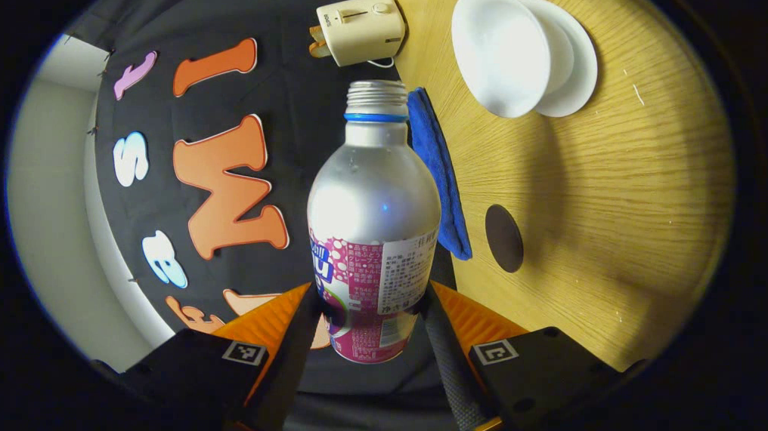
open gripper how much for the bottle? About 0.056 m
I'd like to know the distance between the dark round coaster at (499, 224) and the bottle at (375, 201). About 0.238 m
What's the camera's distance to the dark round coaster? About 0.260 m
